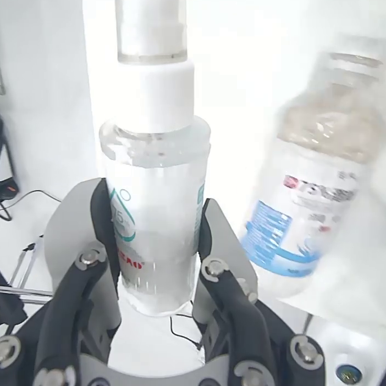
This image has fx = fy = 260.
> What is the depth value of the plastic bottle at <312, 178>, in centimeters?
The camera is 16.9 cm from the plastic bottle at <312, 178>.
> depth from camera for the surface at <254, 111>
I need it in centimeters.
Its depth is about 23.3 cm.
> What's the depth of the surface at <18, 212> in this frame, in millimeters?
1805 mm or so.
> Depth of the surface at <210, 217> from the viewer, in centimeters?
11.2 cm from the camera.
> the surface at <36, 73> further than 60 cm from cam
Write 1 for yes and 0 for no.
1
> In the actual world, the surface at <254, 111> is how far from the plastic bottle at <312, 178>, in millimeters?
Roughly 90 mm.
